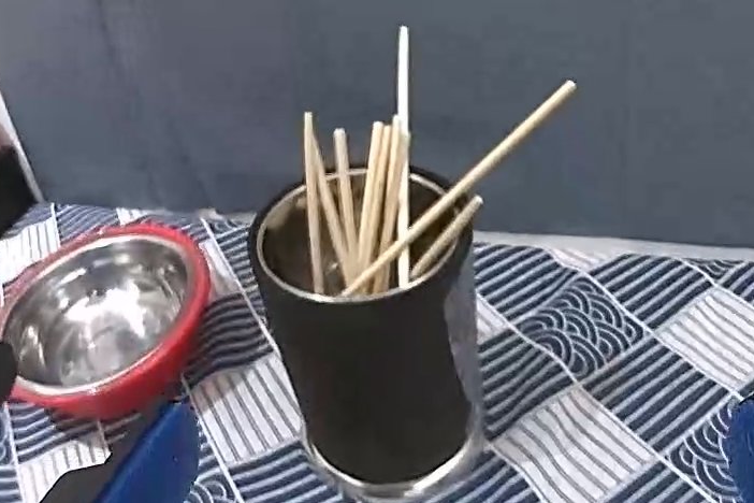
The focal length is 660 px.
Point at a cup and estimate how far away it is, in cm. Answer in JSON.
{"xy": [381, 372], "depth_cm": 30.3}
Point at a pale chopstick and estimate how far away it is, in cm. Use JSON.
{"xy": [441, 206], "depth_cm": 31.9}
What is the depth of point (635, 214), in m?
0.50
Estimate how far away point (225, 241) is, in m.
0.56
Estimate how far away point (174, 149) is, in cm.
54.8
